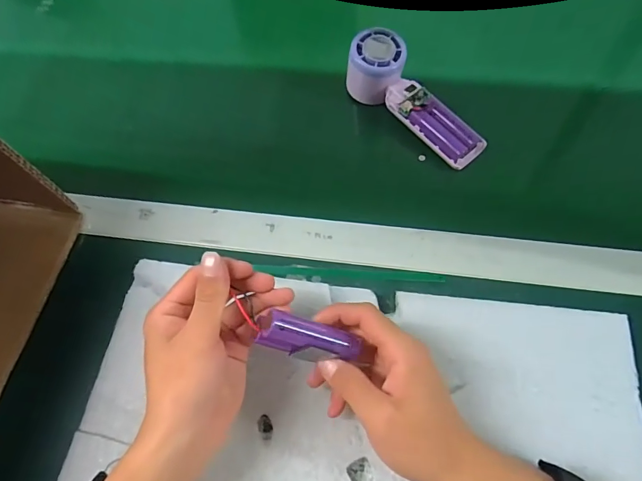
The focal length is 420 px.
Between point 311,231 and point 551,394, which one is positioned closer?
point 551,394

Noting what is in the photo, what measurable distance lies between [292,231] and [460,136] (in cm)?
18.5

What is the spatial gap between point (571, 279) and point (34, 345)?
0.458 metres

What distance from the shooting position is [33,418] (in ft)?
1.057

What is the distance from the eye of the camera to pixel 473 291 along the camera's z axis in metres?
0.350

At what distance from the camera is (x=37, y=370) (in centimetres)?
34.1

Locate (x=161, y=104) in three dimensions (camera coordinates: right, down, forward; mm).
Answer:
(-226, -193, 594)

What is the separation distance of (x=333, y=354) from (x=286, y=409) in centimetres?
8.0

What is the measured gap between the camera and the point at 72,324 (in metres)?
0.356

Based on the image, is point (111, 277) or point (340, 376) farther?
point (111, 277)

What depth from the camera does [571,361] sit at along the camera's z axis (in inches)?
12.39

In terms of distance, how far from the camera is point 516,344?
323mm

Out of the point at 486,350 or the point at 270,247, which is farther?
the point at 270,247

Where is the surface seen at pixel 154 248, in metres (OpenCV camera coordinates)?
(-0.151, 0.007, 0.380)

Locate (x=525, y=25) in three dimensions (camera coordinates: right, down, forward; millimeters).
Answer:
(342, -361, 704)

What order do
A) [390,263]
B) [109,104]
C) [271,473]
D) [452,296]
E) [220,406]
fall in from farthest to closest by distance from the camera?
[109,104], [390,263], [452,296], [271,473], [220,406]

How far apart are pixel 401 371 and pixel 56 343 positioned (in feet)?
0.941

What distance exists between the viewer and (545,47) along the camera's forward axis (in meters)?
0.679

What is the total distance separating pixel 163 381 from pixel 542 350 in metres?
0.272

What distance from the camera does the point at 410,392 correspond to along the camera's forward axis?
0.815 ft

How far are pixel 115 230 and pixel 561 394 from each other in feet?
1.314

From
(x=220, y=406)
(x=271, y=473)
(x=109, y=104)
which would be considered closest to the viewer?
(x=220, y=406)

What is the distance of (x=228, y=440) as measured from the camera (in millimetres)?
309
